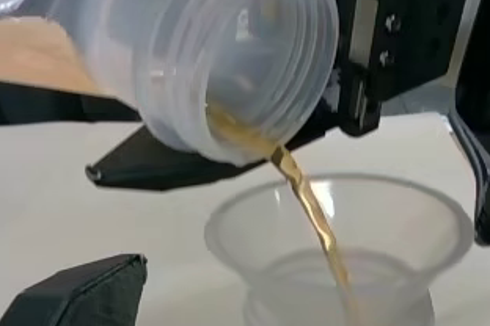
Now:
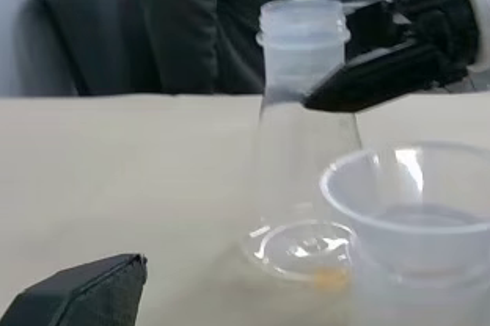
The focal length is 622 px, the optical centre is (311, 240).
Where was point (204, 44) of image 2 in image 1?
hidden
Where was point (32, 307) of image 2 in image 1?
on the gripper
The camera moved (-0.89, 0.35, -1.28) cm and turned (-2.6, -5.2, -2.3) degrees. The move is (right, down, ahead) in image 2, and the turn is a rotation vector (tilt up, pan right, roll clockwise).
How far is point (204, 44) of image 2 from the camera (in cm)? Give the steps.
Same point in image 1: hidden, so can't triangulate
Estimated depth ~ 89.8 cm
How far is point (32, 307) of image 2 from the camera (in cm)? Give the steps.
Same point in image 1: it moves with the camera, so can't triangulate
Estimated depth ~ 7.2 cm
